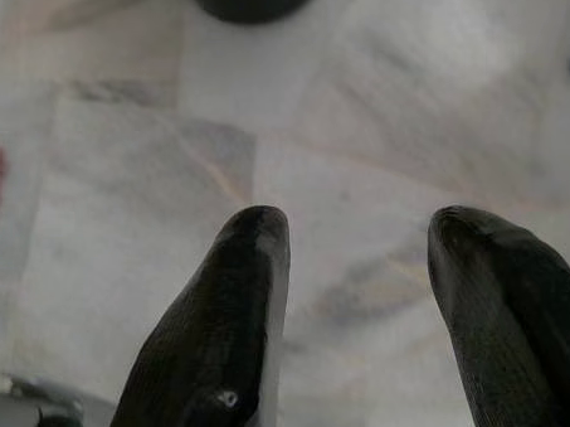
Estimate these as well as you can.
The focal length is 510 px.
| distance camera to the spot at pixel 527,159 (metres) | 0.65 |
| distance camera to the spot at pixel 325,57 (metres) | 0.70 |
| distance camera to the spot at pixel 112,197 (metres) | 0.70 |
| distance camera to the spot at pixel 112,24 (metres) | 0.80 |
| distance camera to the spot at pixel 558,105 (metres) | 0.67 |
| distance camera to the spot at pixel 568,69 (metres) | 0.69 |
